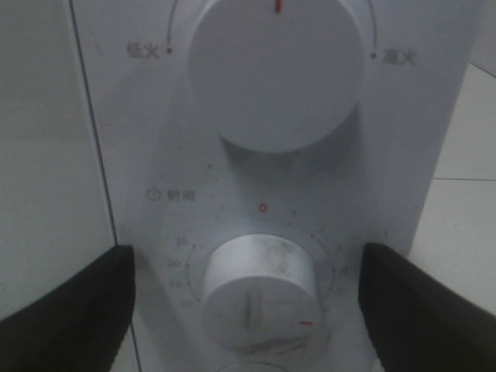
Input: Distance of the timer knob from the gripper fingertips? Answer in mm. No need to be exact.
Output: Roughly 8 mm.
